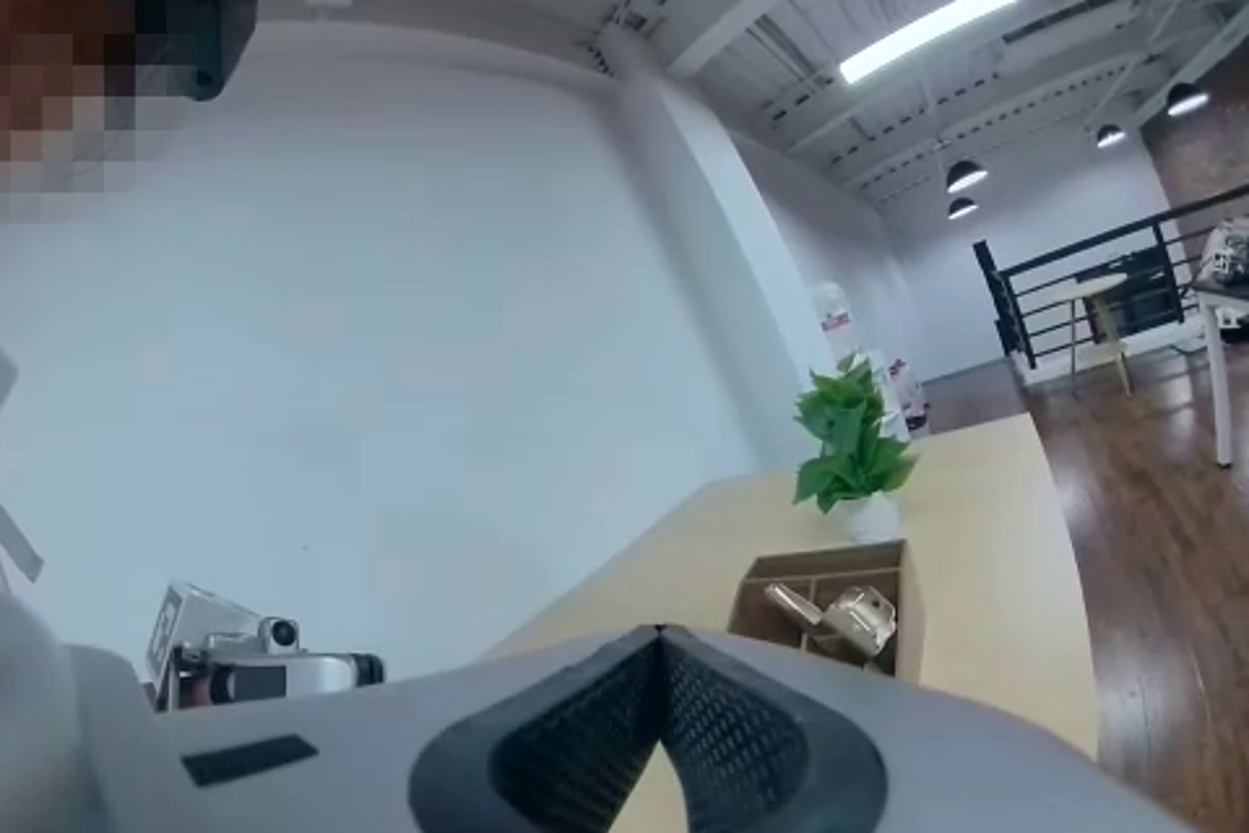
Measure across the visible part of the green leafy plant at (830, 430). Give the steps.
Real size ≈ 17.0 cm
Opposite edges: (812, 392), (863, 497)
Size in pixels = sqrt((863 - 812)^2 + (497 - 392)^2) = 117 px
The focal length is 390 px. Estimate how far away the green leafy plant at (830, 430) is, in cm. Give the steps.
Distance = focal length * real size / size in pixels = 390 * 17.0 / 117 = 56.7 cm
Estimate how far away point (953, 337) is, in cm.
391.3
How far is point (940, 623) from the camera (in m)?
0.393
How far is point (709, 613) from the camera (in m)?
0.626
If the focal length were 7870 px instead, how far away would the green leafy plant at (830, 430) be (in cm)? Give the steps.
Distance = focal length * real size / size in pixels = 7870 * 17.0 / 117 = 1143.5 cm
